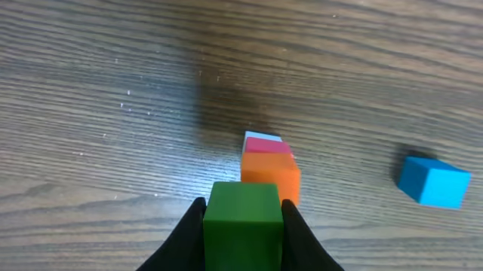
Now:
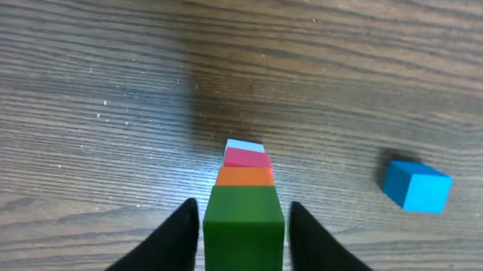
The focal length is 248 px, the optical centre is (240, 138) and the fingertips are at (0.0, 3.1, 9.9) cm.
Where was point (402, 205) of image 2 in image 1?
[418, 202]
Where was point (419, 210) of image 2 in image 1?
[435, 207]
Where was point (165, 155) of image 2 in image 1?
[185, 145]
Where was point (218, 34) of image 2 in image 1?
[240, 27]
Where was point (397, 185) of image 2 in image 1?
[413, 181]
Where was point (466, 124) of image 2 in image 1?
out of view
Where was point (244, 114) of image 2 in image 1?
[263, 107]
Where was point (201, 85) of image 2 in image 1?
[222, 77]
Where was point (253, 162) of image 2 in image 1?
[274, 153]
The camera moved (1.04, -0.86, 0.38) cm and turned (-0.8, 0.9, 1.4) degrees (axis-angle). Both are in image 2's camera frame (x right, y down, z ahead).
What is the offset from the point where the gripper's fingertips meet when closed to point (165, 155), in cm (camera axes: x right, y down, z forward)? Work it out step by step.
Same point in image 1: (185, 145)
Lens distortion: small
With the camera's turn undone = (185, 145) rotated by (0.8, -0.9, -1.4) degrees = (181, 143)
Parallax in x = 181 - 165 = 16 px
Pixels from centre = 181 - 240 = -59 px
Depth = (focal length * move right - pixels from centre * move ahead) / parallax = (248 * 1.04 - (-59) * 0.38) / 16 = (257.92 - (-22.42)) / 16 = 280.34 / 16 = 17.5 cm
Right of the camera = (x - centre x) * depth / focal length = (165 - 240) * 17.5 / 248 = -5.3 cm
Down from the camera = (y - centre y) * depth / focal length = (155 - 138) * 17.5 / 248 = 1.2 cm
From the fingertips = (right, down, depth) - fingertips = (-5.3, 1.2, 17.5) - (0.0, 3.1, 9.9) = (-5.3, -1.9, 7.6) cm
Between the fingers? no
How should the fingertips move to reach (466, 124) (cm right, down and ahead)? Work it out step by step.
Same point in image 1: out of view, so can't triangulate
Estimated depth ~ 17.4 cm
Right of the camera ~ 16.1 cm
Down from the camera ~ -1.0 cm
From the fingertips = (right, down, depth) - fingertips = (16.1, -1.0, 17.4) - (0.0, 3.1, 9.9) = (16.1, -4.1, 7.5) cm
Between the fingers? no
